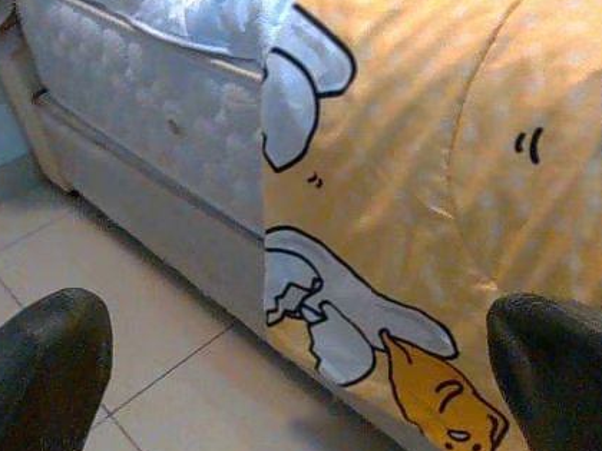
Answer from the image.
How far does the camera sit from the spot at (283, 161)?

The camera is 56.9 centimetres from the spot at (283, 161).

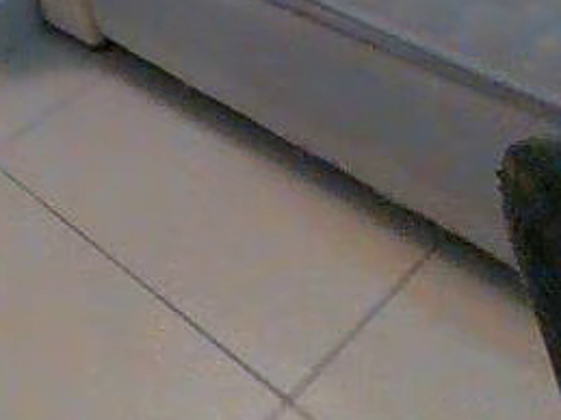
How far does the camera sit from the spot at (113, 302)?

The camera is 100.9 centimetres from the spot at (113, 302).

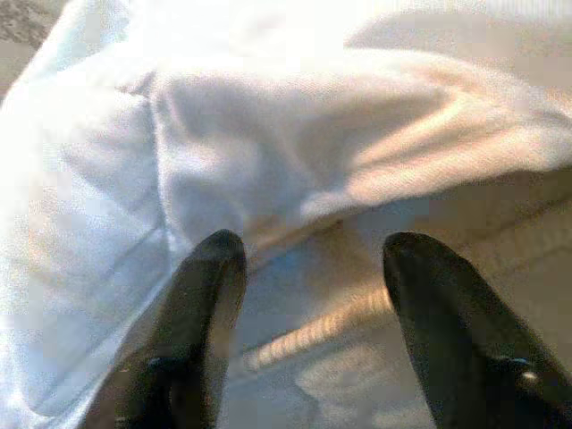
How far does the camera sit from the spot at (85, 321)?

The camera is 10.6 centimetres from the spot at (85, 321).

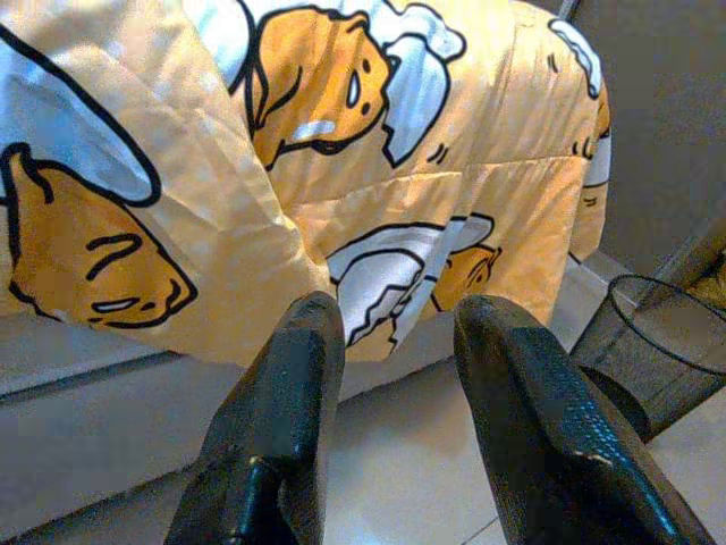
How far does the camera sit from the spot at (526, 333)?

The camera is 7.6 centimetres from the spot at (526, 333).

